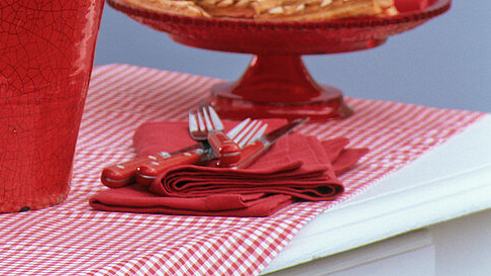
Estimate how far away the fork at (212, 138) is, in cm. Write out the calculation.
Edges: (192, 109), (230, 164)
True size ≈ 4.6 cm
Apparent size = √((230 - 192)² + (164 - 109)²) = 67 px
Focal length ≈ 3390 px
Depth = focal length · true size / apparent size = 3390 · 4.6 / 67 = 232.7 cm
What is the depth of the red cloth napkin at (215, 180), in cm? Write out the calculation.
Edges: (105, 210), (362, 149)
True size ≈ 17.4 cm
Apparent size = √((362 - 105)² + (210 - 149)²) = 264 px
Depth = focal length · true size / apparent size = 3390 · 17.4 / 264 = 223.4 cm
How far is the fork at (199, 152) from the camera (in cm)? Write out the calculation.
Edges: (114, 164), (265, 129)
True size ≈ 10.3 cm
Apparent size = √((265 - 114)² + (164 - 129)²) = 155 px
Depth = focal length · true size / apparent size = 3390 · 10.3 / 155 = 225.3 cm
